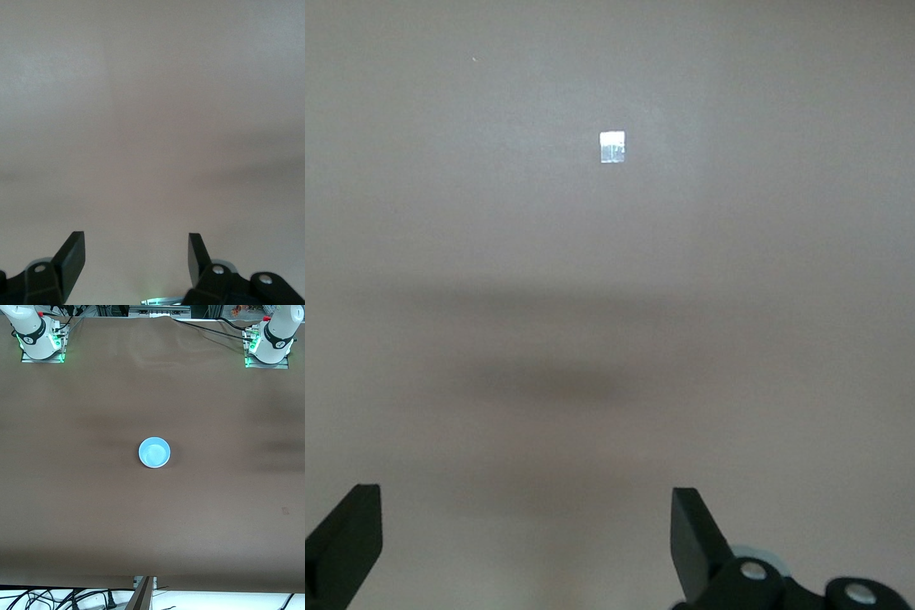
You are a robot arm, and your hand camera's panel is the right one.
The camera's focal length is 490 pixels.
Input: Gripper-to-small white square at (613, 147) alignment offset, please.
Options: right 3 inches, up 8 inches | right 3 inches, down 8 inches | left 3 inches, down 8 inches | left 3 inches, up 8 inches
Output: right 3 inches, up 8 inches
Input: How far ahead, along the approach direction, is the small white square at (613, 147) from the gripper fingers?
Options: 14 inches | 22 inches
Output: 14 inches
